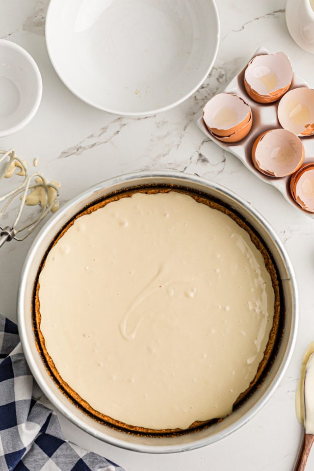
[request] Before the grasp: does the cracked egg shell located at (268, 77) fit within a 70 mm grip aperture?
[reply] yes
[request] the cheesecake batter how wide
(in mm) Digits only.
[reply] 208
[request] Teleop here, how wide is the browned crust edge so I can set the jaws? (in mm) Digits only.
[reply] 214
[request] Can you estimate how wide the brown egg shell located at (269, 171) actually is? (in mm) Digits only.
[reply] 44
